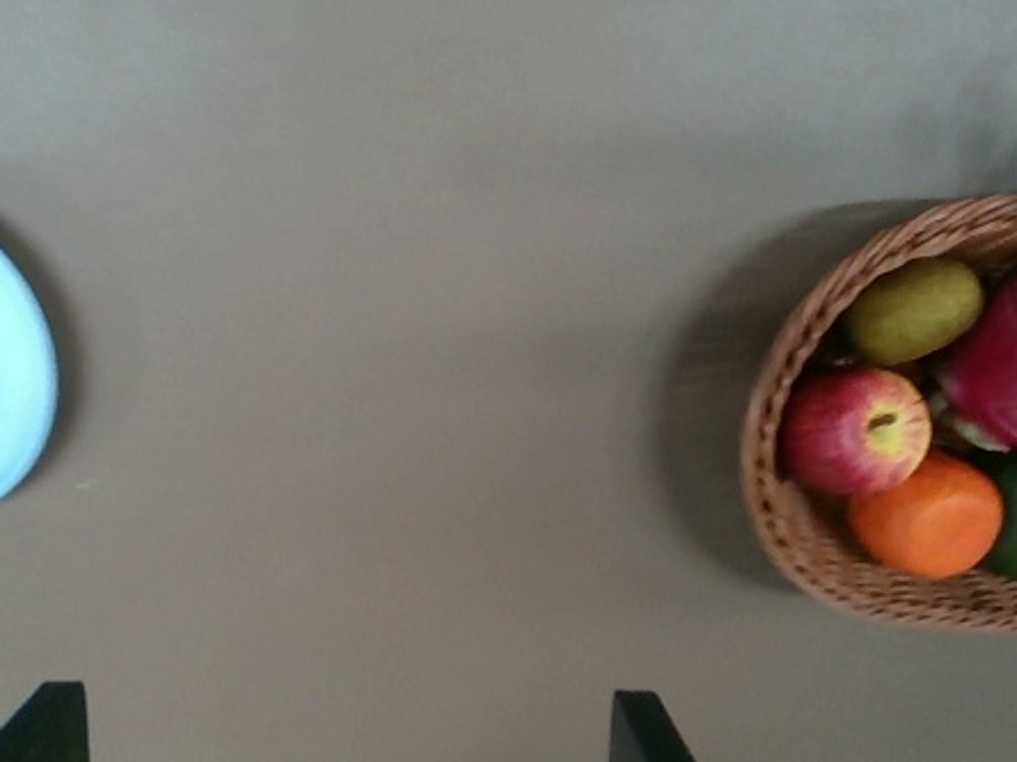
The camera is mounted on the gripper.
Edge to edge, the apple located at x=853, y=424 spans 7 cm.
